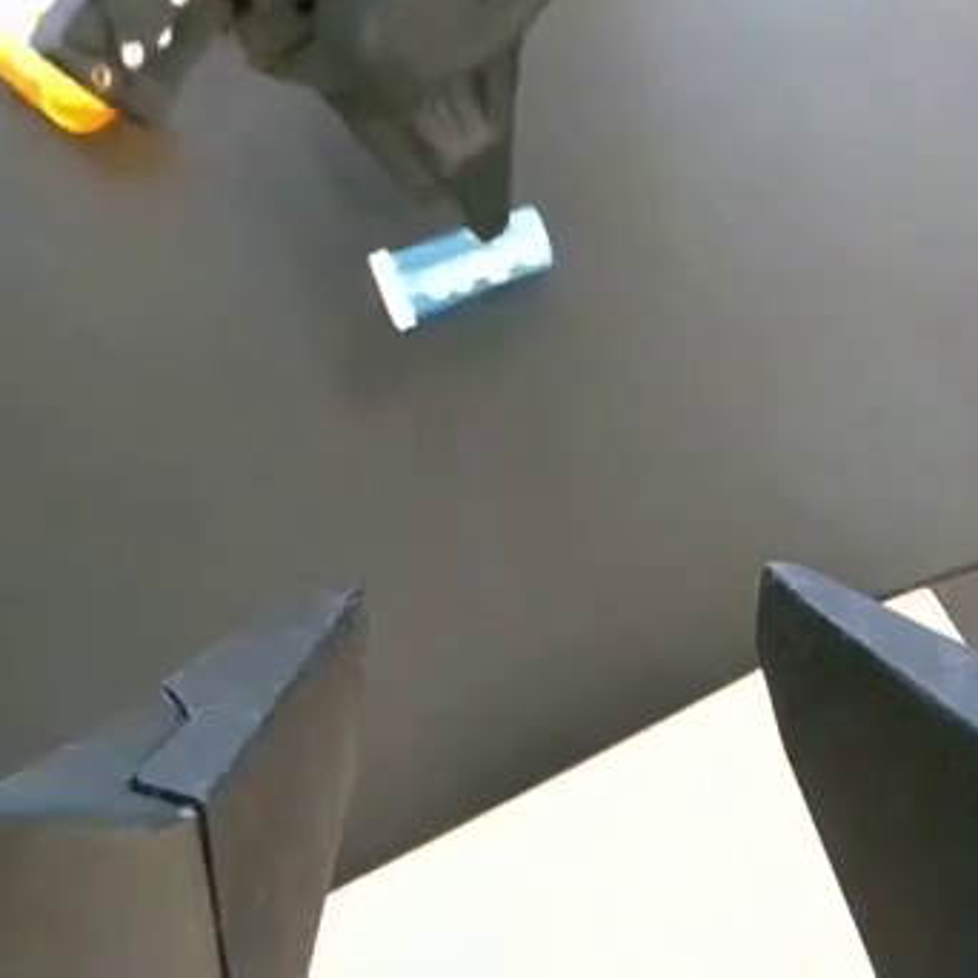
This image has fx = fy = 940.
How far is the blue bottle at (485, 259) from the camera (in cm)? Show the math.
Actual span ≈ 6.2 cm
Edge pixels: (381, 294), (546, 239)
Apparent span = sqrt((546 - 381)^2 + (294 - 239)^2) = 174 px
Depth = focal length * actual span / apparent span = 940 * 6.2 / 174 = 33.5 cm
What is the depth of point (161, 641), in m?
0.33
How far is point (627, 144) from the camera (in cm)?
35.9
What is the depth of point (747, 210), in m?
0.35
